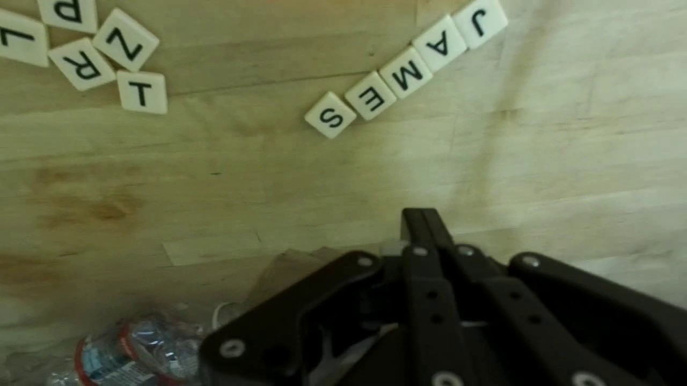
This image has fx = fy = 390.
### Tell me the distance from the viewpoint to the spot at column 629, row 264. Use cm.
It's 30.9 centimetres away.

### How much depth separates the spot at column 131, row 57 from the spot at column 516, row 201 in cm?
I'd say 8.8 centimetres.

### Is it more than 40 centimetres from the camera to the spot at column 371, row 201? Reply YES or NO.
NO

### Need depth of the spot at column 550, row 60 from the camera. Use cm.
The depth is 18.6 centimetres.

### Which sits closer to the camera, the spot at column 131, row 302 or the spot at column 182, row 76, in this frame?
Going with the spot at column 182, row 76.

